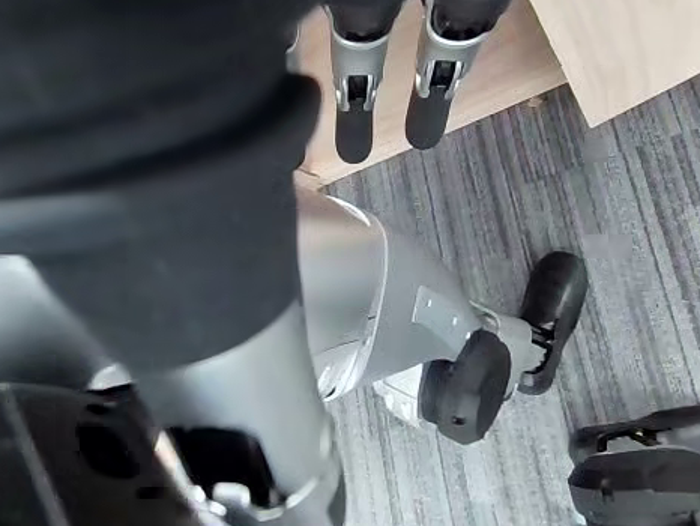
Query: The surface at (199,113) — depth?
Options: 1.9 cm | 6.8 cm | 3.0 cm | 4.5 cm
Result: 4.5 cm
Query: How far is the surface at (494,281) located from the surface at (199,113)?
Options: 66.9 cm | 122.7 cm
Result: 66.9 cm
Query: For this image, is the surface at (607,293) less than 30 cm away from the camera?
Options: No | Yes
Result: No
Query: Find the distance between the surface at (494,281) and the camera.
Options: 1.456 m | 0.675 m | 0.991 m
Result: 0.675 m
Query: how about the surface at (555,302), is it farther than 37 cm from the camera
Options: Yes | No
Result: Yes
